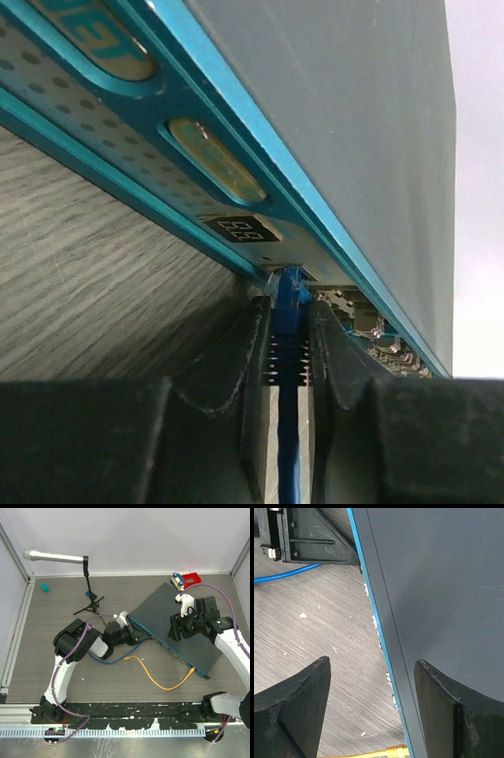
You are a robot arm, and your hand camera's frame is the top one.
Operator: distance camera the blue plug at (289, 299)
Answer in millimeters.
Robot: Approximately 130mm.
